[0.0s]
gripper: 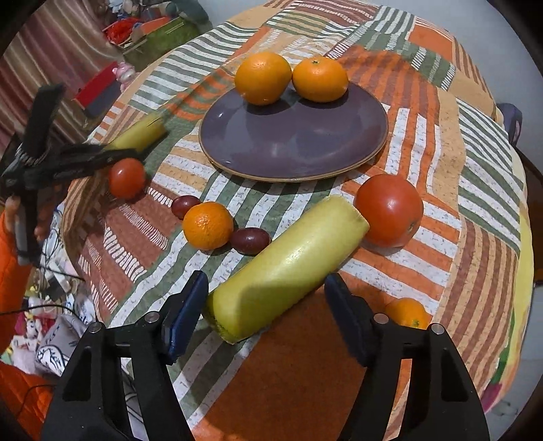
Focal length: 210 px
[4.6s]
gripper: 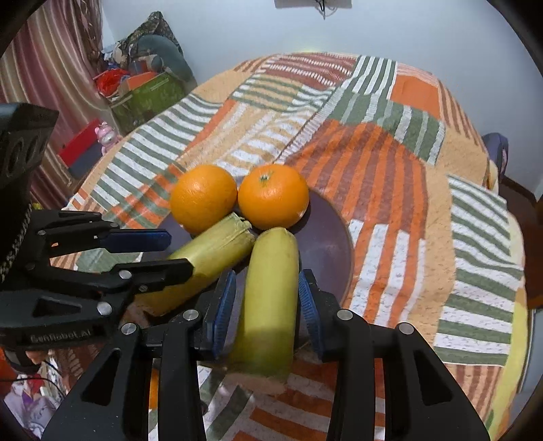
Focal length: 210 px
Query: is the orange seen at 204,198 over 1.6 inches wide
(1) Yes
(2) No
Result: (1) Yes
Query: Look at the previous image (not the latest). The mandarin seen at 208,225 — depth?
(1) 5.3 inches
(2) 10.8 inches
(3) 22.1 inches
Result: (1) 5.3 inches
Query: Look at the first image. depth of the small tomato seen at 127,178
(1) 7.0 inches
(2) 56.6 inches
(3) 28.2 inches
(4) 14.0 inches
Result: (1) 7.0 inches
